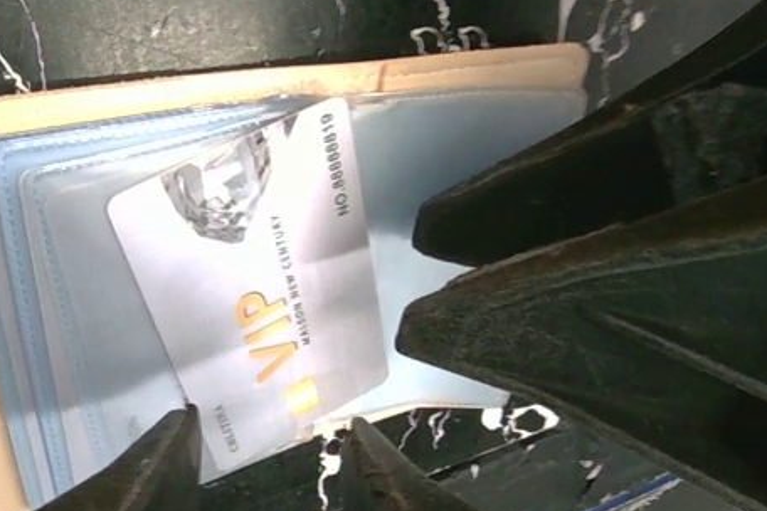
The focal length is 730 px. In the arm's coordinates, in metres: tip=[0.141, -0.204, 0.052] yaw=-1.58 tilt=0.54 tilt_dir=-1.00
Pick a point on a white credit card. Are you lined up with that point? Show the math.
White credit card: at (243, 229)
Spot straight below the gripper: (211, 352)
Offset right in the picture ≈ 0.010 m
Offset up in the picture ≈ 0.030 m
Picture right, in the arm's axes = (cos(yaw), sin(yaw)) = (cos(-1.58), sin(-1.58)) = (-0.009, -1.000)
Picture up, in the arm's axes = (-sin(yaw), cos(yaw)) = (1.000, -0.009)
Move = offset right × picture right + offset up × picture up = 0.010 × (-0.009, -1.000) + 0.030 × (1.000, -0.009) = (0.030, -0.010) m
Goal = tip + move = (0.141, -0.204) + (0.030, -0.010) = (0.171, -0.214) m
Distance to move = √(0.030² + (-0.010)²) = 0.032 m
Lined up (within 0.02 m)? 0.032 ≥ 0.02, so no
